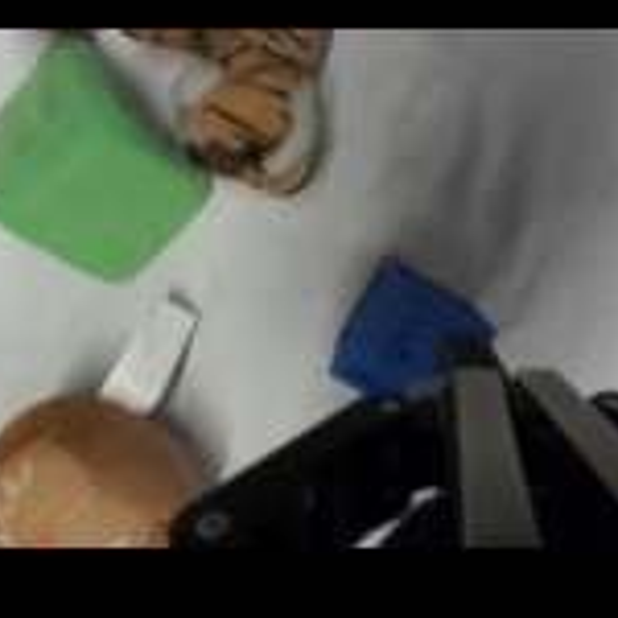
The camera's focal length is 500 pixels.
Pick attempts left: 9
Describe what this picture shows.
A black and grey gripper reaches over a pale cloth surface holding a blue block, a green soft block, a plush tiger and a round brown plush toy with a white tag.

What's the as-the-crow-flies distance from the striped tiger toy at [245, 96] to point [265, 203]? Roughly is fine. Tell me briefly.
Best guess: 6 cm.

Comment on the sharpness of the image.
Blurry and low resolution

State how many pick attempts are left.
9 pick attempts

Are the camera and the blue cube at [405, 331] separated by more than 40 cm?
No

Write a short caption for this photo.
A gripper hovers near a blue block among soft toys on a pale cloth.

